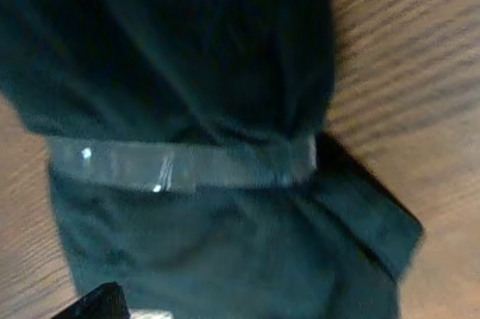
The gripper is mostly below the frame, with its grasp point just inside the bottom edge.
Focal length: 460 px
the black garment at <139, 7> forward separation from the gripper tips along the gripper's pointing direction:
5.3 cm
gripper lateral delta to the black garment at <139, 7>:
left: 3.9 cm
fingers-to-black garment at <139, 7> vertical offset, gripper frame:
up: 5.3 cm
